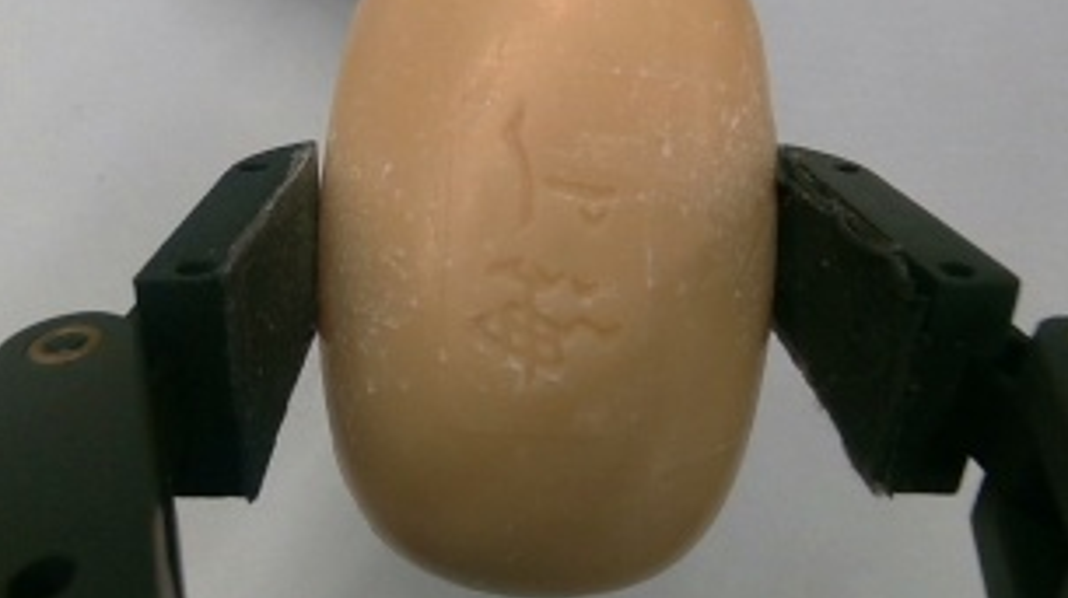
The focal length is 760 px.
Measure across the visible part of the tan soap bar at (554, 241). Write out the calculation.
Real span ≈ 5.5 cm
Edges: (323, 241), (772, 241)
Span in the image = 772 - 323 = 449 px
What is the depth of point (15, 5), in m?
0.23
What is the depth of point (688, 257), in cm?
8.5
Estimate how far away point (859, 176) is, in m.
0.10
